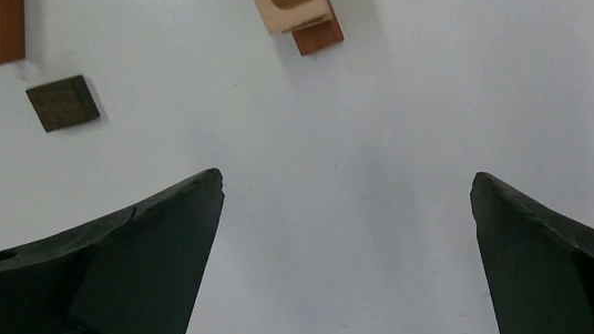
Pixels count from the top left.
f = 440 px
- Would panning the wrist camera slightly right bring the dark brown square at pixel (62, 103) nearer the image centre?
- no
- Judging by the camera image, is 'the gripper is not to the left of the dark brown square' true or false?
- true
